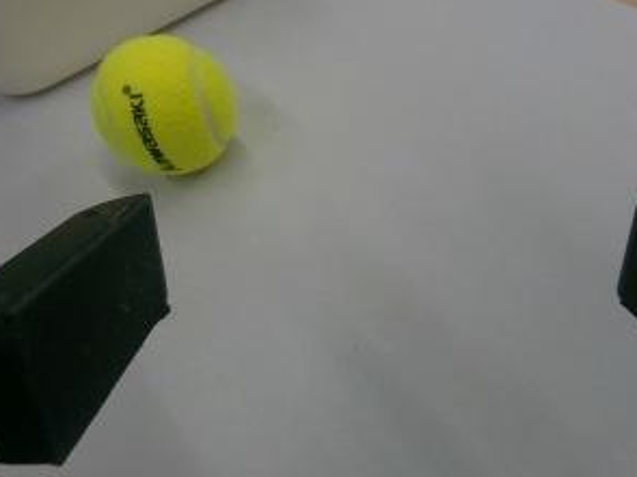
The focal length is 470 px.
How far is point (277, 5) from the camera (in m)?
0.346
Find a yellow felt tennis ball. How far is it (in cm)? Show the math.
Position in the image: (165, 102)
Edges: (91, 104), (236, 104)
Size in pixels = 236 - 91 = 145 px
Physical size ~ 6.4 cm
Distance = focal length * physical size / size in pixels = 470 * 6.4 / 145 = 20.7 cm
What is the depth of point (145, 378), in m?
0.188
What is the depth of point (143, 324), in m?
0.082
